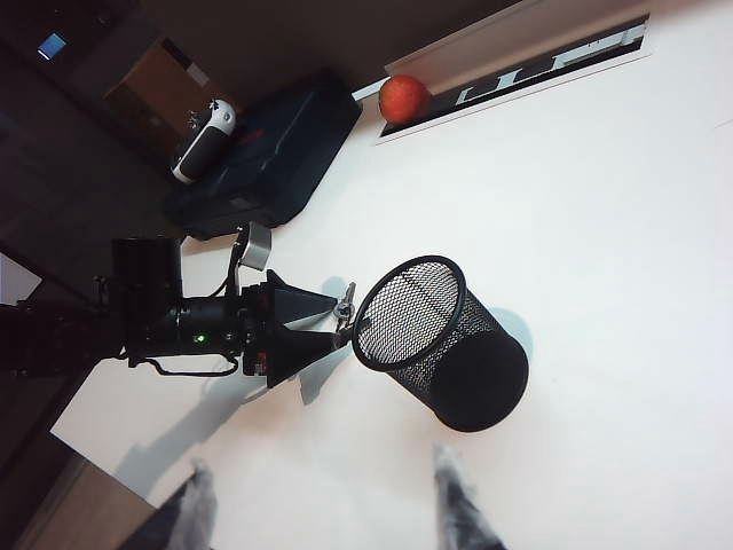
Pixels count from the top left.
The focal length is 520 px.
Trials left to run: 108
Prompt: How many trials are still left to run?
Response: There are 108 trials left to run.

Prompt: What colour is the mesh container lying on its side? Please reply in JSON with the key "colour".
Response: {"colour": "black"}

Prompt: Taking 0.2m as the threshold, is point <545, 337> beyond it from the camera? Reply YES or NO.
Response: YES

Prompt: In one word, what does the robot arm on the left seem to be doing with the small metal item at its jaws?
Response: Grasping

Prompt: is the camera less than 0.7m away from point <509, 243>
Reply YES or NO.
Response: YES

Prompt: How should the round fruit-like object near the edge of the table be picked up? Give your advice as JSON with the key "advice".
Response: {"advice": "Grip it gently around its sides so it doesn't bruise or roll away."}

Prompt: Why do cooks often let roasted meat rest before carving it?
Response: Resting lets the juices settle back into the meat so it stays moist when cut.

